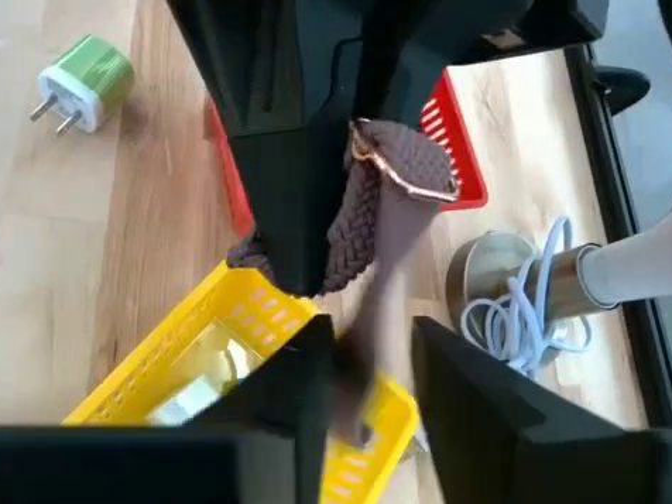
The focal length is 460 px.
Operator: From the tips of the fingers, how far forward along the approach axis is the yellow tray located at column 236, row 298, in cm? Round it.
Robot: The yellow tray located at column 236, row 298: 10 cm.
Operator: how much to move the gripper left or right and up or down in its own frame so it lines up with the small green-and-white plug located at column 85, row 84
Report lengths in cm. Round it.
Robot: You'd move 13 cm left and 6 cm up.
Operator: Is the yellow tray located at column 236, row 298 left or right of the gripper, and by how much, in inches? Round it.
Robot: It's 2 in left.
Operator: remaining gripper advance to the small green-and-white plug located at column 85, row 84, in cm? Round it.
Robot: 13 cm forward.
